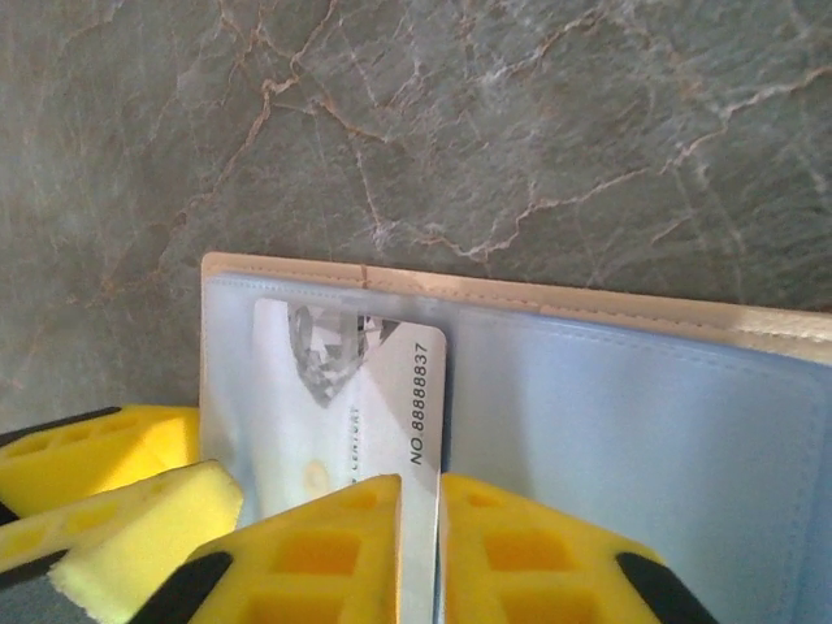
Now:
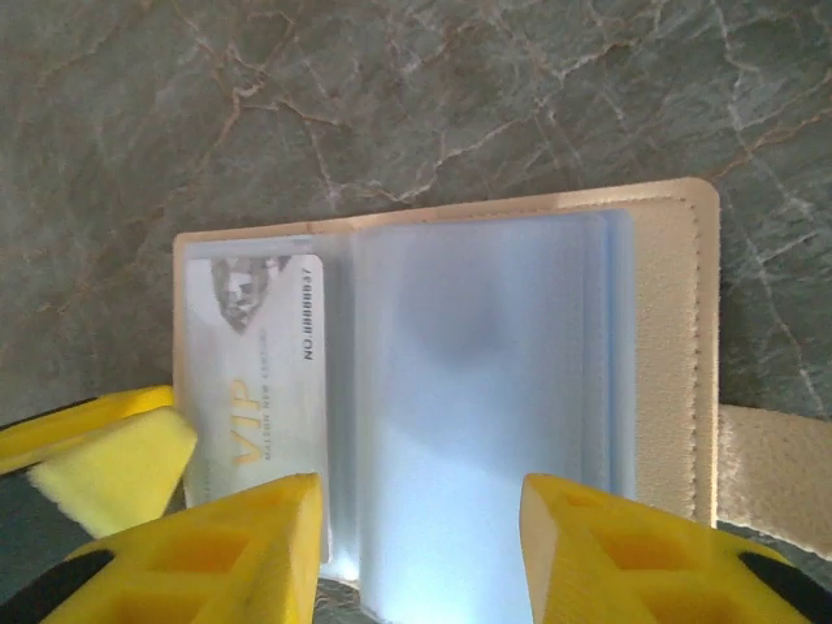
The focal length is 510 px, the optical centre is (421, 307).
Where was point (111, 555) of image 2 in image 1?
on the gripper
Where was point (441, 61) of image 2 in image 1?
[536, 72]
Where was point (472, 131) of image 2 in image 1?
[575, 178]
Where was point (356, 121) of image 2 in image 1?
[414, 142]
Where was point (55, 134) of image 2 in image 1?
[76, 112]
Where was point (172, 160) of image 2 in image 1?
[194, 160]
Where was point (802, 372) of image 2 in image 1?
out of view
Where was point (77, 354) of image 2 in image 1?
[103, 356]
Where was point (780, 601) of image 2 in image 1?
on the gripper
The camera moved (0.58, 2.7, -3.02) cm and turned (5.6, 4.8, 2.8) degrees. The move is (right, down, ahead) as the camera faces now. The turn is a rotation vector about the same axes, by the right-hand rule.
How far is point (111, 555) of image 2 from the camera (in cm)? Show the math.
In image 1: it moves with the camera, so can't triangulate
Estimated depth ≈ 6.3 cm
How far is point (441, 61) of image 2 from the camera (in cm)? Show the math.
In image 1: (536, 72)
Lens distortion: small
Without the rotation = (536, 72) rotated by (-5.6, -4.8, -2.8) degrees = (479, 129)
Shift in y = 129 - 61 = 68 px
Pixels from centre = 129 - 307 = -178 px
Depth = (focal length · move down - pixels from centre · move ahead) / shift = (510 · 2.7 - (-178) · (-3.02)) / 68 = (1377 - 537.56) / 68 = 839.44 / 68 = 12.3 cm
